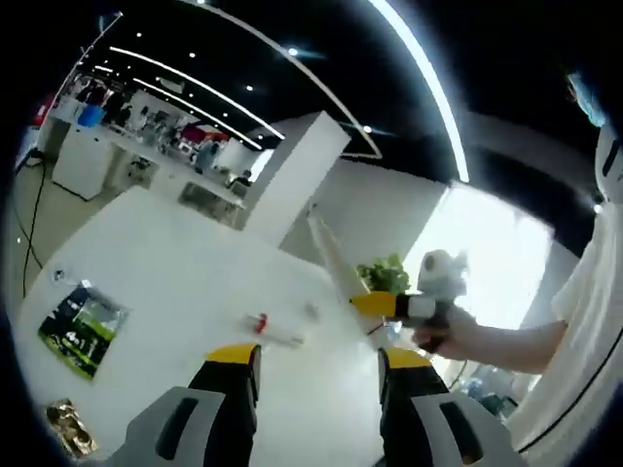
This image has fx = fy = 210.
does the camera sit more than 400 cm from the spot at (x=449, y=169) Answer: No
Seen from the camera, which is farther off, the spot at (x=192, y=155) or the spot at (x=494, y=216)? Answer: The spot at (x=192, y=155)
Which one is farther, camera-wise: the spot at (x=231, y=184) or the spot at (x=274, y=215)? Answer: The spot at (x=231, y=184)
